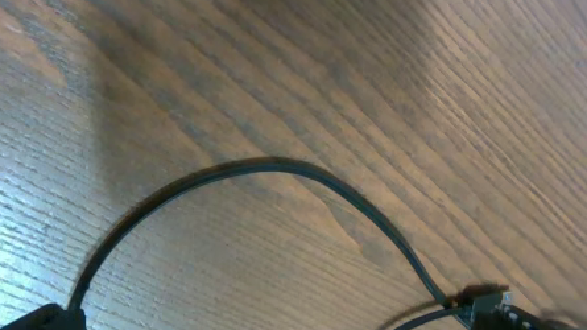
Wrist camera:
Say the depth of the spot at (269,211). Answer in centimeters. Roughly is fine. 21 cm
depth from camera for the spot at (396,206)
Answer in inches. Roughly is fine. 9 in
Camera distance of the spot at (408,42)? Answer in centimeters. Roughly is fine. 22 cm
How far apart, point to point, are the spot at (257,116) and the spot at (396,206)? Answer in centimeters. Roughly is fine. 9 cm
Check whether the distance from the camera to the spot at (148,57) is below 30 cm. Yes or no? yes
